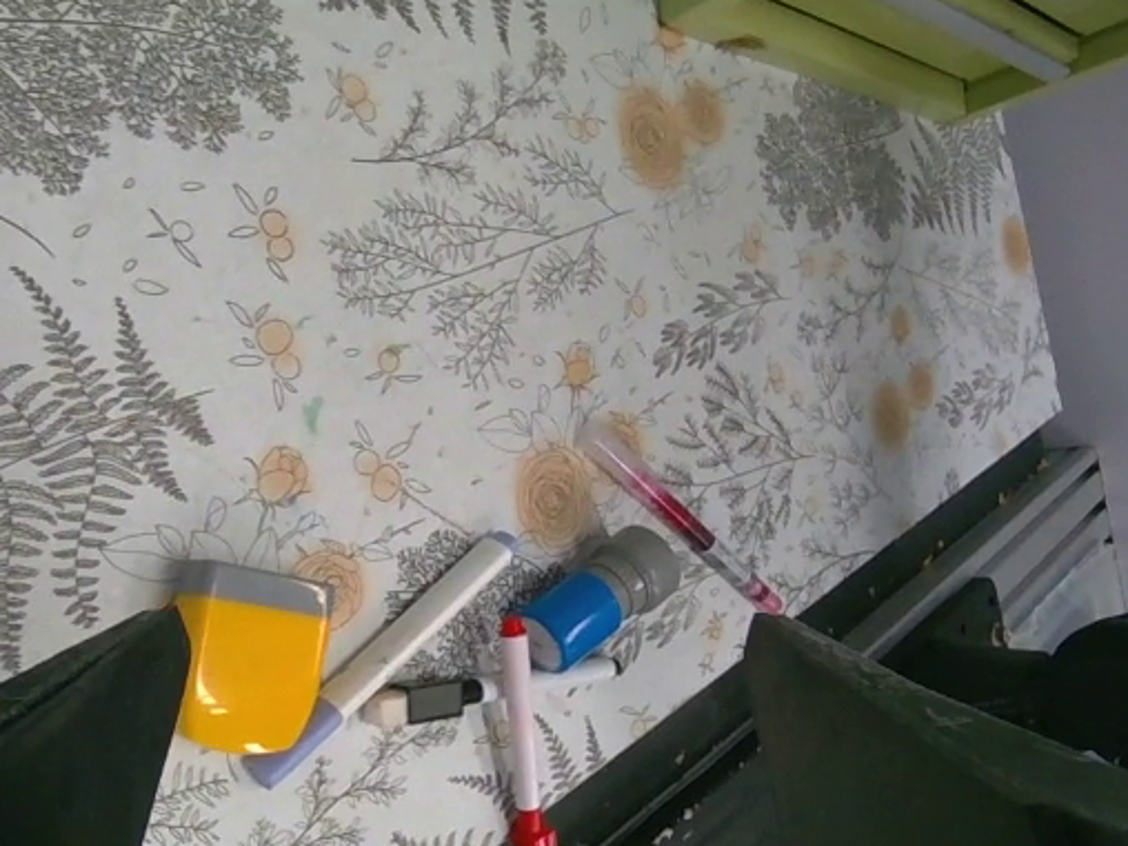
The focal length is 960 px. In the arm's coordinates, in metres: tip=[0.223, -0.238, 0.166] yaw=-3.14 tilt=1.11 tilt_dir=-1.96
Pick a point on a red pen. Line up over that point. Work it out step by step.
Red pen: at (531, 838)
Going straight down, the gripper lands at: (128, 622)
Error right in the image ≈ 0.145 m
Error up in the image ≈ -0.078 m
Image right, in the arm's axes = (cos(yaw), sin(yaw)) = (cos(-3.14), sin(-3.14)) = (-1.000, -0.002)
Image up, in the arm's axes = (-sin(yaw), cos(yaw)) = (0.002, -1.000)
Move = error right * image right + error up * image up = 0.145 * (-1.000, -0.002) + (-0.078) * (0.002, -1.000) = (-0.145, 0.078) m
New position = tip + move = (0.223, -0.238) + (-0.145, 0.078) = (0.078, -0.160) m
Length of the move = sqrt((-0.145)^2 + 0.078^2) = 0.165 m
Lined up before moving (within 0.02 m)? 0.165 >= 0.02, so no
